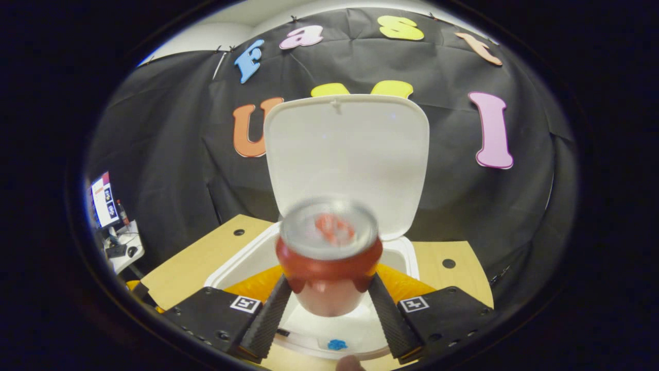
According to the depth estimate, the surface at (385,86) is four hundred one millimetres from the camera.
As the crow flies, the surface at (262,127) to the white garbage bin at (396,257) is seven hundred millimetres.
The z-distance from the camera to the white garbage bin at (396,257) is one hundred seventy-eight millimetres.
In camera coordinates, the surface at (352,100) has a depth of one hundred forty-three millimetres.
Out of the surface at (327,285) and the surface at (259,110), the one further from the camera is the surface at (259,110).
